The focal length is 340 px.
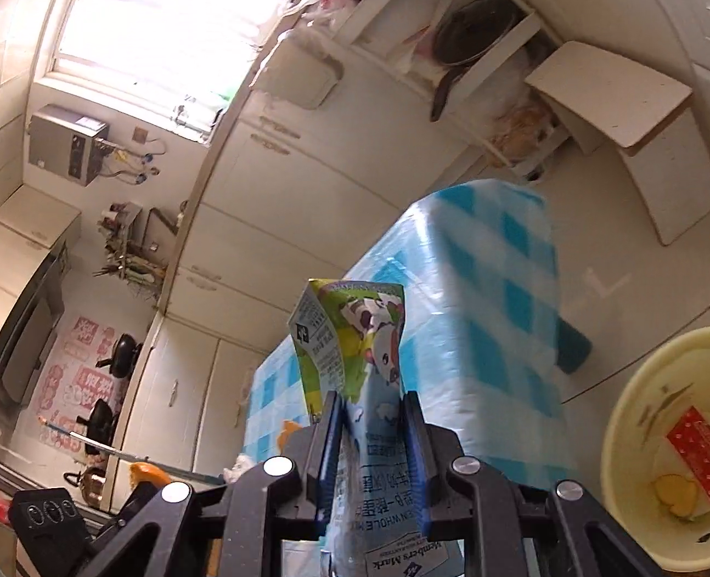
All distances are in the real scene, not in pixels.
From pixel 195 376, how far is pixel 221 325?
0.29 metres

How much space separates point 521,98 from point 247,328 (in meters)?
1.52

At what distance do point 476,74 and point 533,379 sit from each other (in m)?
0.64

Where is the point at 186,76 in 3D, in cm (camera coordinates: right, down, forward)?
(-84.3, -107.4, 128.4)

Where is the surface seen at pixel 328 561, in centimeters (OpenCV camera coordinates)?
(-1.0, 8.6, 8.2)

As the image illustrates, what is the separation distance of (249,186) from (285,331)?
808 mm

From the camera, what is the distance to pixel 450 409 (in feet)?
0.67

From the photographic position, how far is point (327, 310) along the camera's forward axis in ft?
0.42

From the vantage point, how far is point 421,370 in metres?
0.25

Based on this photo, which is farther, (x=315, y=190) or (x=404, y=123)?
(x=315, y=190)

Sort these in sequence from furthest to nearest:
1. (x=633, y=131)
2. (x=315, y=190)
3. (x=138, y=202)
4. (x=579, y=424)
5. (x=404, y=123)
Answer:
(x=138, y=202)
(x=315, y=190)
(x=404, y=123)
(x=579, y=424)
(x=633, y=131)

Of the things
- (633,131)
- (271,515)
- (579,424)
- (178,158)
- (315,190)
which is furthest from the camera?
(178,158)

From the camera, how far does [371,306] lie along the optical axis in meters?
0.12

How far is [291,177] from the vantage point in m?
1.08

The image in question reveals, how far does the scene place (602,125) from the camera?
1.153 ft

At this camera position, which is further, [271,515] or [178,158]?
[178,158]

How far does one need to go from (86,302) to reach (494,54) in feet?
8.12

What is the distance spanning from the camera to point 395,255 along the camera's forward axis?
0.36 m

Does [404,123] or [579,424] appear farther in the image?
[404,123]

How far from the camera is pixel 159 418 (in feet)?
4.06

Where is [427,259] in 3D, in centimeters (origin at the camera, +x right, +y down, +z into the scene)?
(6.6, -2.7, 30.5)

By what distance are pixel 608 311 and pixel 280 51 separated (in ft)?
2.99

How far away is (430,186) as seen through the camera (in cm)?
109.2
